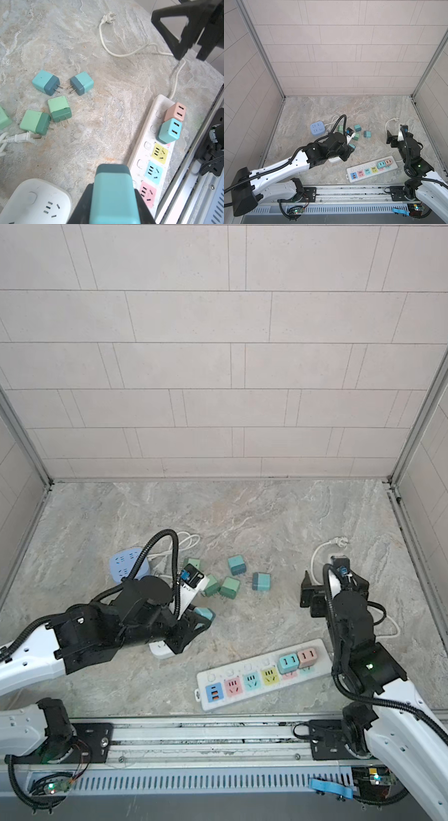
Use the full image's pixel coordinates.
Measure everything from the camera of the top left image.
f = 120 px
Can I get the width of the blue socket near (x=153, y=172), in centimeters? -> 3.6 centimeters.
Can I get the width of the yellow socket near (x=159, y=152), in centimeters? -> 3.5 centimeters.
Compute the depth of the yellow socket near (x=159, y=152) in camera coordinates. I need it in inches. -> 11.0 inches.
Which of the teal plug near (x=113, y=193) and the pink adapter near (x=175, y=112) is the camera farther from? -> The pink adapter.
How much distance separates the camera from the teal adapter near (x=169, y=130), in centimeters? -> 25.1 centimeters.
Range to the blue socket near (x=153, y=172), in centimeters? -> 26.2 centimeters.
